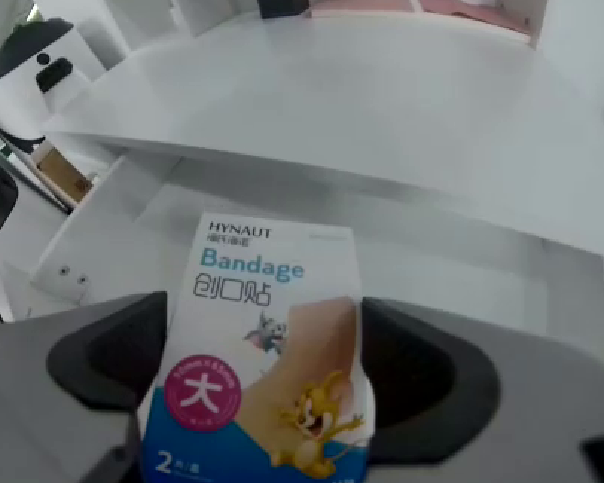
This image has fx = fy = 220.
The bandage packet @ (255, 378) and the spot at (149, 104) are 306 mm apart.
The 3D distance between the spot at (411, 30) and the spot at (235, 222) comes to 371 mm.
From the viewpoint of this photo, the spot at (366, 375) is 87 mm away.
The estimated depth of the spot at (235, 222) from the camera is 103 mm.
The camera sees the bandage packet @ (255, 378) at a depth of 81 mm.
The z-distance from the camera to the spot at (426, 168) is 127 mm.
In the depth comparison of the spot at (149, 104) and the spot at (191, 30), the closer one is the spot at (149, 104).
